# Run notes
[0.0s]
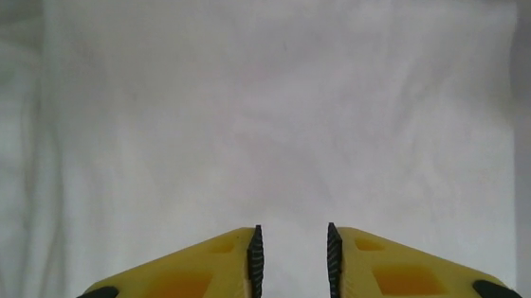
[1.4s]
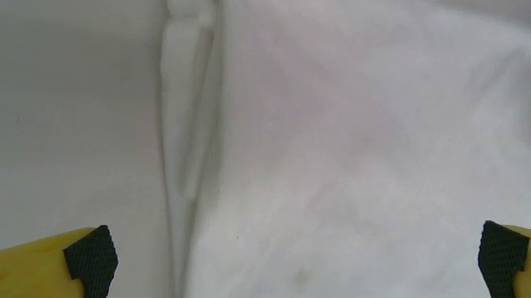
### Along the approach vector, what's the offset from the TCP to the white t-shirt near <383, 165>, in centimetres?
14.9 centimetres

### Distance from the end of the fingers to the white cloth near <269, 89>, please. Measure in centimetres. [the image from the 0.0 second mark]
13.8 centimetres

